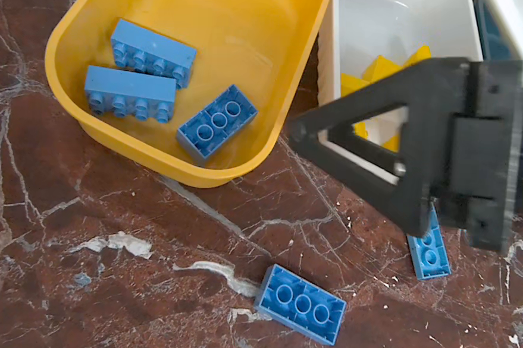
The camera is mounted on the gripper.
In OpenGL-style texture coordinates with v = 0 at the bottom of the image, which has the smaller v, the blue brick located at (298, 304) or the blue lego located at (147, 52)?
the blue brick
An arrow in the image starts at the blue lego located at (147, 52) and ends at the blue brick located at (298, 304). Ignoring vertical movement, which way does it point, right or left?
right
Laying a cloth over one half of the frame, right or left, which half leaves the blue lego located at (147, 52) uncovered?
right
